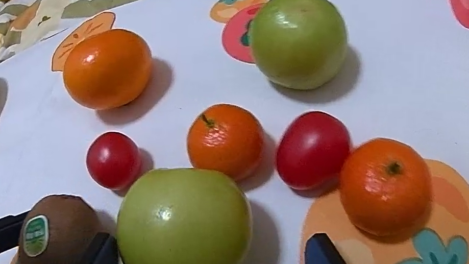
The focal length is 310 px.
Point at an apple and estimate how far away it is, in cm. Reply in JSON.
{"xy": [183, 221], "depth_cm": 9.8}
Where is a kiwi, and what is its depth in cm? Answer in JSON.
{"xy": [61, 226], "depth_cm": 13.7}
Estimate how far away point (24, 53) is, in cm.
35.5
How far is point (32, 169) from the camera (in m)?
0.219
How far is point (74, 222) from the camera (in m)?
0.141
